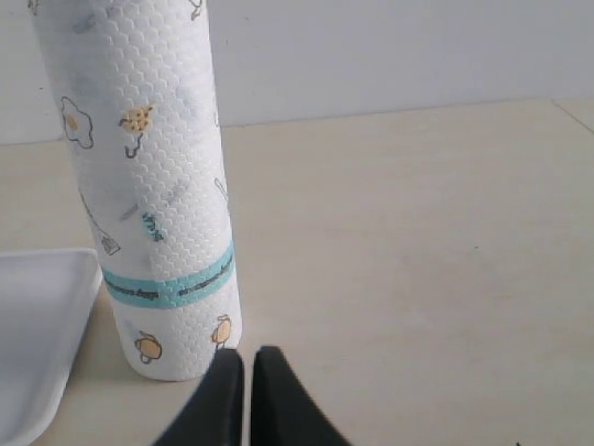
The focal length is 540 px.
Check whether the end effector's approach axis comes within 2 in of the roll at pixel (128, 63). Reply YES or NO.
NO
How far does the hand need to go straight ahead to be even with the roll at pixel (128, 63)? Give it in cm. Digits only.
14.8
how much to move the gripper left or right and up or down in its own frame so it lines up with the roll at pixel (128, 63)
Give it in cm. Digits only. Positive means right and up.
-5.2, 6.2
